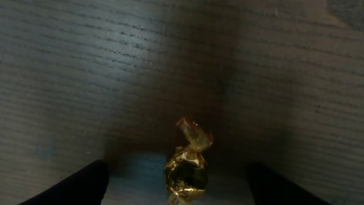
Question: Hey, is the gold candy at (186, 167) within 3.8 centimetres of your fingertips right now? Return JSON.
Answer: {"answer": true}

